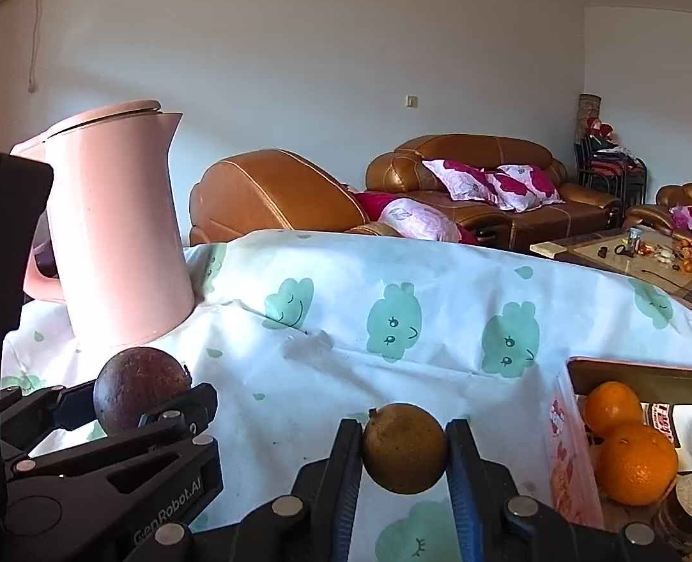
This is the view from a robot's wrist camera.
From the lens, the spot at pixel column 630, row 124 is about 323 cm away.
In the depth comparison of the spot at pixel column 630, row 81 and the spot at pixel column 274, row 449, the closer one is the spot at pixel column 274, row 449.
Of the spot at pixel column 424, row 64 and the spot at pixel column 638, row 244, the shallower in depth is the spot at pixel column 638, row 244.
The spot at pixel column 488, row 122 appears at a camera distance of 310 cm.
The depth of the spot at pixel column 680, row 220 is 238 cm.
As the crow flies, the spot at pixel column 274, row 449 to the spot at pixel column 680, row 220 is 362 cm.
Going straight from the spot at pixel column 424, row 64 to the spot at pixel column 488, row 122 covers 85 cm.
